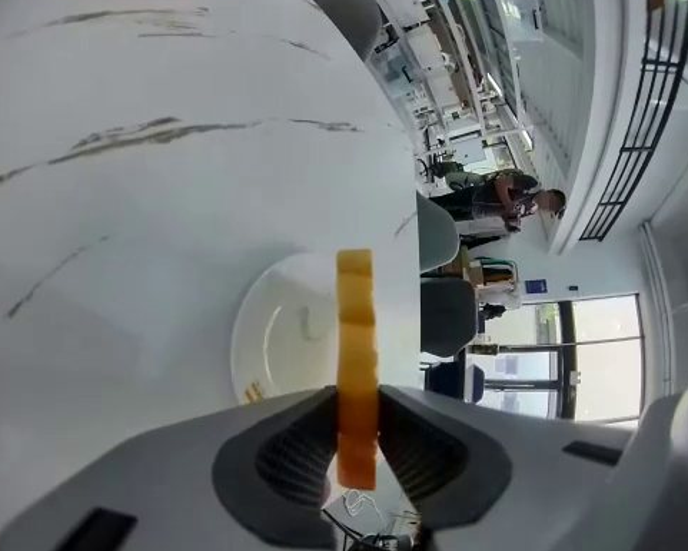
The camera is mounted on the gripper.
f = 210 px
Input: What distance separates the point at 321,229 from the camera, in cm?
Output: Looks like 20.5 cm.
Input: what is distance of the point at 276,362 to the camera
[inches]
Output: I'd say 6.0 in.
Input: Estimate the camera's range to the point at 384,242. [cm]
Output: Close to 30.8 cm.
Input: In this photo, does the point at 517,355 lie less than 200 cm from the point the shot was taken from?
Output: no
